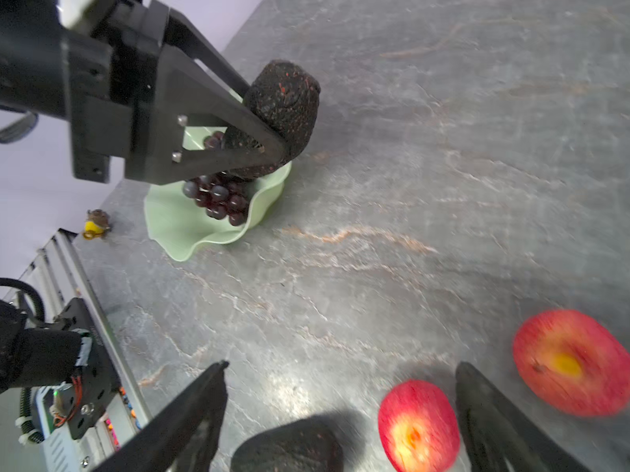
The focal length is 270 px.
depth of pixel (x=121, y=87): 12.8 centimeters
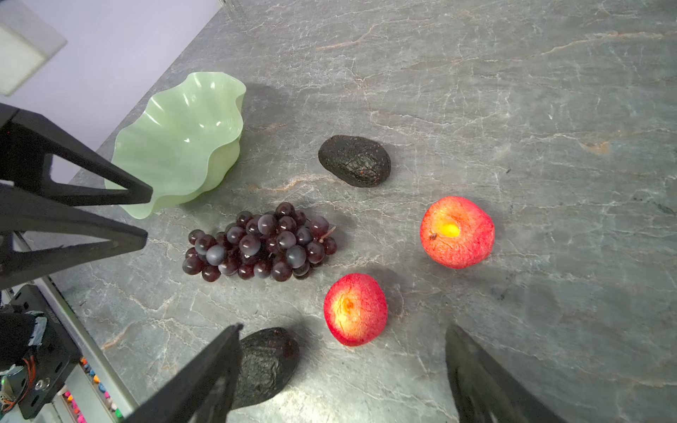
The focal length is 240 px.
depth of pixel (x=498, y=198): 22.7 centimeters
